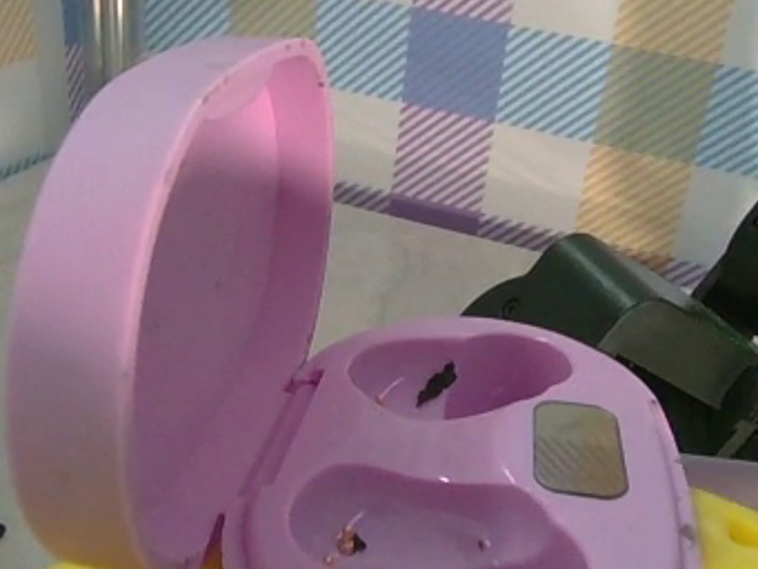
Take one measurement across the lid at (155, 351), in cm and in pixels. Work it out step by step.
True span ≈ 3.9 cm
Opposite edges: (112, 567), (218, 40)
Span in the image = √((218 − 112)² + (567 − 40)²) = 538 px
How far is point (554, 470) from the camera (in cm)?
7.6
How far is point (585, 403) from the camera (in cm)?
8.7
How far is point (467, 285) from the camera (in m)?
0.657
